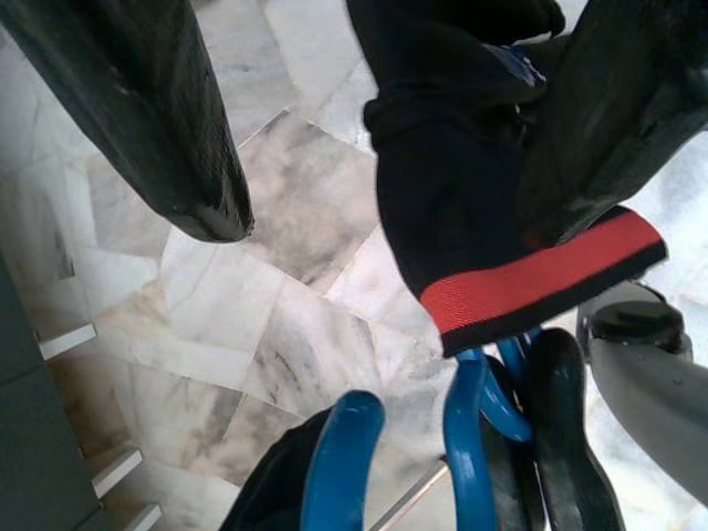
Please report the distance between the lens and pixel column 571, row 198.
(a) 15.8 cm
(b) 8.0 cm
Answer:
b
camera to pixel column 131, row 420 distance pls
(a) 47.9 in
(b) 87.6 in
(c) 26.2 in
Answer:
a
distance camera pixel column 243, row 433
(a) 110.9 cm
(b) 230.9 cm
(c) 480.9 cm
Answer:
a
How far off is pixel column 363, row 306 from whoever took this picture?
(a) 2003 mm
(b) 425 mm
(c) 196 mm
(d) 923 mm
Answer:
d
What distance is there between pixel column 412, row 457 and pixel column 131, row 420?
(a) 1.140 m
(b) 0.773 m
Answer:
b
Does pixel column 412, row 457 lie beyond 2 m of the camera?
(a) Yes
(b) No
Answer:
b
